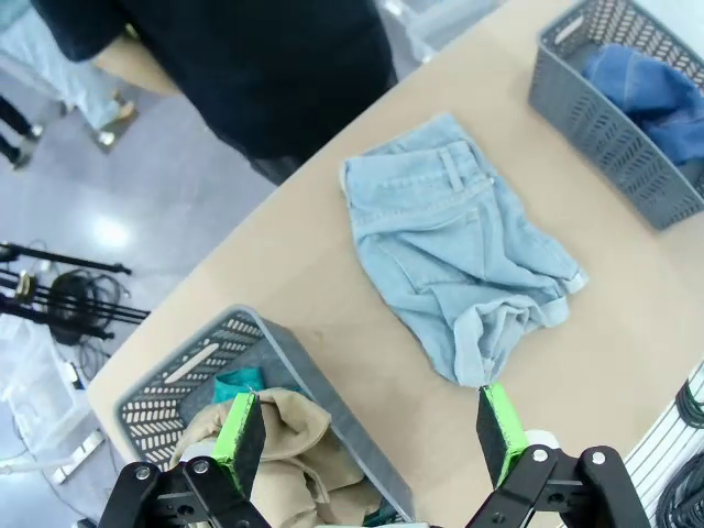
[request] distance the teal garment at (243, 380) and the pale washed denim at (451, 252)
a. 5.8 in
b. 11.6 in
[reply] b.
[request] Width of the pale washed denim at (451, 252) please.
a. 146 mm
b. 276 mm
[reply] b.
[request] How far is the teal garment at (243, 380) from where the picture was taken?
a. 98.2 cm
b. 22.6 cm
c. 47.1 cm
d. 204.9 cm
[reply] c.
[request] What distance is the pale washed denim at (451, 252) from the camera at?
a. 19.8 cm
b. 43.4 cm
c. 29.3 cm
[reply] b.
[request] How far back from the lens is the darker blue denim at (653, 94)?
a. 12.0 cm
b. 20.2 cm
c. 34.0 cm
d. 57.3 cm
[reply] c.
